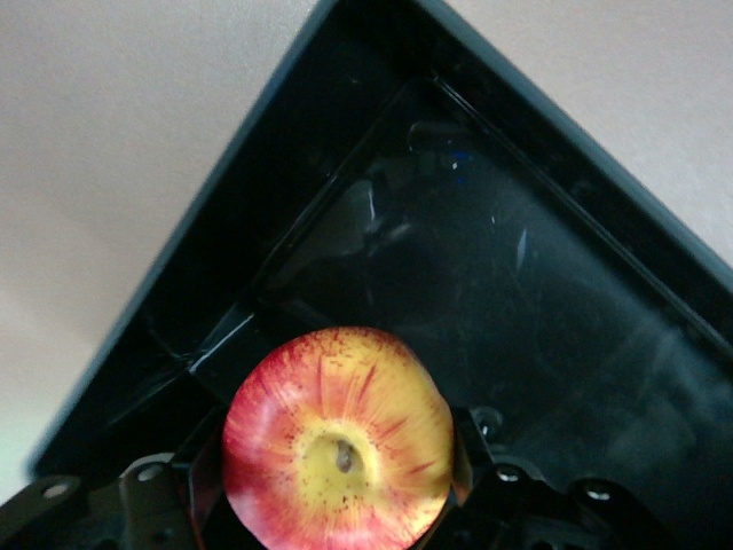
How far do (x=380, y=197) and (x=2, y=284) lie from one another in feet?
0.871

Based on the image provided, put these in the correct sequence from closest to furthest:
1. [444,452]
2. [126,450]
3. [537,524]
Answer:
1. [537,524]
2. [444,452]
3. [126,450]

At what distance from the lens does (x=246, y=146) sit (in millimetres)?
122

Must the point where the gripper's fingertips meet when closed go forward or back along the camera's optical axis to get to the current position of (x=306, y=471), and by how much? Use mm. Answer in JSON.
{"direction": "back", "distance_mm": 41}

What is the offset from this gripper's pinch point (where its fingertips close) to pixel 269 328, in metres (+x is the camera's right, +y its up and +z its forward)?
(-0.047, 0.035, 0.089)

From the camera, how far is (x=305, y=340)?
0.136 meters

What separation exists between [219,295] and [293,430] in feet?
0.381

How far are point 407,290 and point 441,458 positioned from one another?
0.112 meters

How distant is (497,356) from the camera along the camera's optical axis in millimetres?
226

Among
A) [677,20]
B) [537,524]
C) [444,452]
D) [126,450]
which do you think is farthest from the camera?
[126,450]

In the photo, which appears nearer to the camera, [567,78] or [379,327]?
[567,78]

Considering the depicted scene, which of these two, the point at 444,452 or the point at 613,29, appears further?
the point at 613,29

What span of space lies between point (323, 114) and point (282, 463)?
112 millimetres

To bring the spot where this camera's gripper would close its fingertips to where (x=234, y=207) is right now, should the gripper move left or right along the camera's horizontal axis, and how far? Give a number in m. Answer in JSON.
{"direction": "left", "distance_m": 0.035}

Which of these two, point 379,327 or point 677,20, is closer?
point 677,20

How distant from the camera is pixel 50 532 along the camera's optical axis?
0.304 feet

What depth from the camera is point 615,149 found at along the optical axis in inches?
7.41

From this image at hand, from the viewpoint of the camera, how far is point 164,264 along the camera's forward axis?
0.442ft

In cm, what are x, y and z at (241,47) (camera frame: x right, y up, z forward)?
(-6.2, 11.2, 21.3)

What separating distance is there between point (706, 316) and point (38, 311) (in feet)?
1.228

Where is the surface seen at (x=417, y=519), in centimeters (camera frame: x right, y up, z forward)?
(1.3, -6.7, 12.3)

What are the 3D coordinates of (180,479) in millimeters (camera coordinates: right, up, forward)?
(-48, -51, 112)

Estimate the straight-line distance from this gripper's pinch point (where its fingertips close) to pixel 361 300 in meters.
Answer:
0.088

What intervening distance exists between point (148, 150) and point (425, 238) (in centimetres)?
15.8

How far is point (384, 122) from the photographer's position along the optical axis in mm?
206

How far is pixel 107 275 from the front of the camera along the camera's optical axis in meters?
0.271

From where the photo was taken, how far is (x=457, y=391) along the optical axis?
0.778 ft
